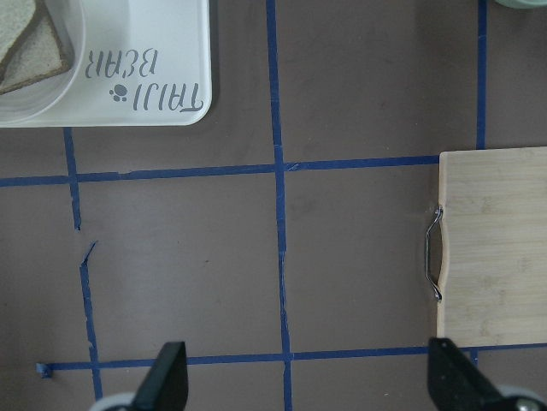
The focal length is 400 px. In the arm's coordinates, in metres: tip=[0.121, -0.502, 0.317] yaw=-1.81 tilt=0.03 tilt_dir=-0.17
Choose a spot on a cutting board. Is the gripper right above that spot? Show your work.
Cutting board: pixel (492, 190)
Spot straight below the gripper: (286, 231)
Offset right in the image ≈ 0.237 m
Offset up in the image ≈ 0.044 m
Image right, in the arm's axes = (cos(yaw), sin(yaw)) = (cos(-1.81), sin(-1.81)) = (-0.237, -0.972)
Image up, in the arm's axes = (-sin(yaw), cos(yaw)) = (0.972, -0.237)
Move = offset right * image right + offset up * image up = 0.237 * (-0.237, -0.972) + 0.044 * (0.972, -0.237) = (-0.013, -0.241) m
Goal = tip + move = (0.121, -0.502) + (-0.013, -0.241) = (0.108, -0.743) m
Length of the move = sqrt((-0.013)^2 + (-0.241)^2) = 0.241 m
Lined up (within 0.02 m)? 0.241 >= 0.02, so no
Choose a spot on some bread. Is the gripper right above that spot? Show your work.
Bread: pixel (38, 60)
Spot straight below the gripper: (286, 231)
Offset right in the image ≈ -0.265 m
Offset up in the image ≈ 0.199 m
Image right, in the arm's axes = (cos(yaw), sin(yaw)) = (cos(-1.81), sin(-1.81)) = (-0.237, -0.972)
Image up, in the arm's axes = (-sin(yaw), cos(yaw)) = (0.972, -0.237)
Move = offset right * image right + offset up * image up = -0.265 * (-0.237, -0.972) + 0.199 * (0.972, -0.237) = (0.256, 0.210) m
Goal = tip + move = (0.121, -0.502) + (0.256, 0.210) = (0.377, -0.292) m
Length of the move = sqrt(0.256^2 + 0.210^2) = 0.331 m
Lined up (within 0.02 m)? 0.331 >= 0.02, so no
